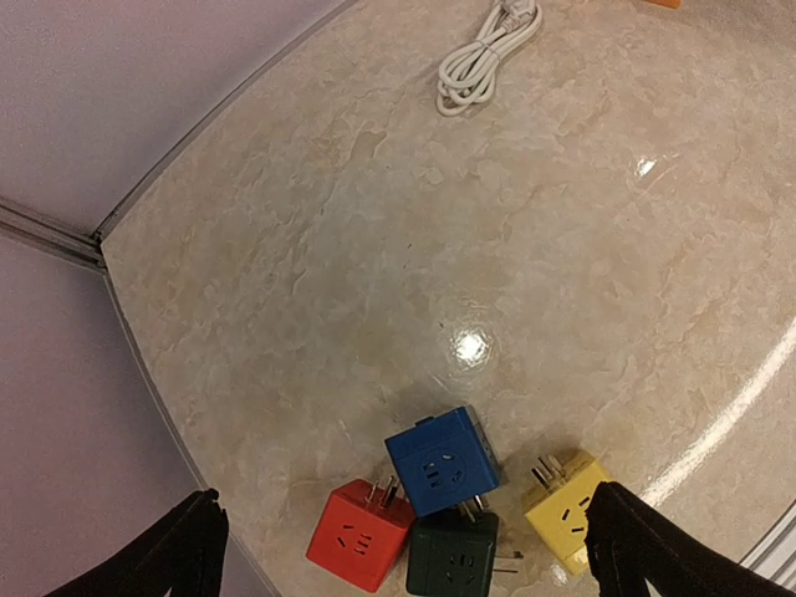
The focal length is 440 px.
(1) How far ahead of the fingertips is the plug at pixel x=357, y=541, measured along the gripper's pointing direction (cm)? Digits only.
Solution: 10.7
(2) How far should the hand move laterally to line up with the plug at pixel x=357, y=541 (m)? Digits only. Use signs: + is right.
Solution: -0.029
